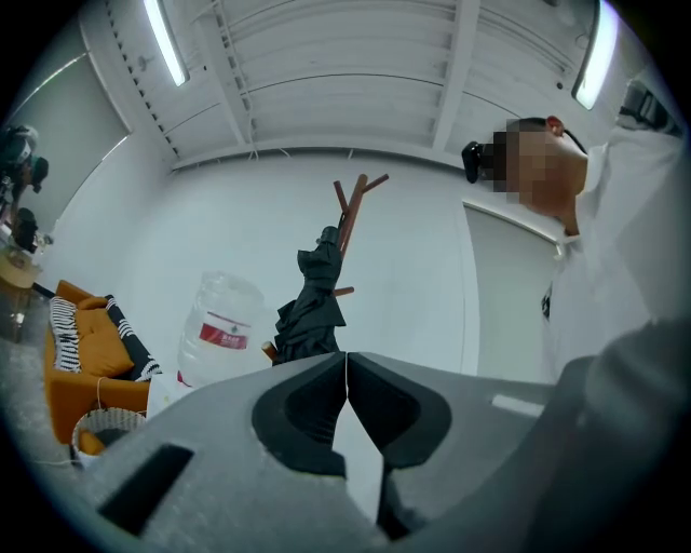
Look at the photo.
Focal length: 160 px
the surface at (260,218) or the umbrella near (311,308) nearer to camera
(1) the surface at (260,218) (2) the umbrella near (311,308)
(2) the umbrella near (311,308)
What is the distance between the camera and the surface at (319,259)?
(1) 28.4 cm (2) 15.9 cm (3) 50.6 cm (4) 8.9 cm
(1) 28.4 cm
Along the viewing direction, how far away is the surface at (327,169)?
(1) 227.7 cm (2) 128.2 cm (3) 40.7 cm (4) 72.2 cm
(2) 128.2 cm
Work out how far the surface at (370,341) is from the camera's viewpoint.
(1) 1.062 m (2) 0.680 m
(2) 0.680 m
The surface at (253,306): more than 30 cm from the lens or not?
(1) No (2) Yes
(2) Yes
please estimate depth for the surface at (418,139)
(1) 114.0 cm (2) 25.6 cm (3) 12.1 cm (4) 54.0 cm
(1) 114.0 cm
